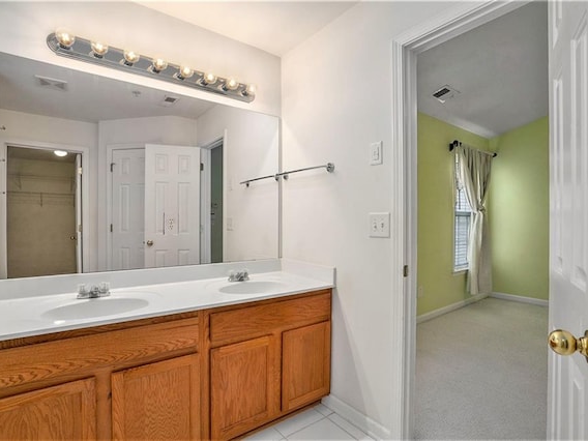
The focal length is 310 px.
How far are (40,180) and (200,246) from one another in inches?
36.4

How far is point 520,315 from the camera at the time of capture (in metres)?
3.98

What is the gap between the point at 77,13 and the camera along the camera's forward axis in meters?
1.56

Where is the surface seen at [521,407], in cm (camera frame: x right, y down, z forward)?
(140, 116, 200)

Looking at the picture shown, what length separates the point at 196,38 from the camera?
6.43ft

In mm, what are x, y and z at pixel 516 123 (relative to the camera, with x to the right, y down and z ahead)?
(3050, -1335, 4450)

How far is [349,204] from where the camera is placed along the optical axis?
1833 mm

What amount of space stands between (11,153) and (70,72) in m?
0.51

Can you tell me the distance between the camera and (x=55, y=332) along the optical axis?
110 centimetres

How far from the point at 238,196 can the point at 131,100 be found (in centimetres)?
88

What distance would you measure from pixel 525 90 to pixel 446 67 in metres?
1.40

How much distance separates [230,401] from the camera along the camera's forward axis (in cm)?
153

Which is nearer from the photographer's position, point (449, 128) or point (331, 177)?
point (331, 177)

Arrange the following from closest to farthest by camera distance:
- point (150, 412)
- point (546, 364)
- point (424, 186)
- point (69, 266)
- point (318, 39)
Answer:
point (150, 412), point (69, 266), point (318, 39), point (546, 364), point (424, 186)

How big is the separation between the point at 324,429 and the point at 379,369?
0.46 m

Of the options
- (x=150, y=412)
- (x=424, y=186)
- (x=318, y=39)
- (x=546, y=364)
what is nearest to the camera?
(x=150, y=412)

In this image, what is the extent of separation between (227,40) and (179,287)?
164 cm

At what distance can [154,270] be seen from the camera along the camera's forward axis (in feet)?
5.99

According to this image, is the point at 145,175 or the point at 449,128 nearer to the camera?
the point at 145,175

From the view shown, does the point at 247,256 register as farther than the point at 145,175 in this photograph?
Yes

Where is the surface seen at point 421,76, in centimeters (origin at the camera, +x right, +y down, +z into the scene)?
(111, -126, 278)

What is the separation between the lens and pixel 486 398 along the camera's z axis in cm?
210

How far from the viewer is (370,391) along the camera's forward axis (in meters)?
1.72
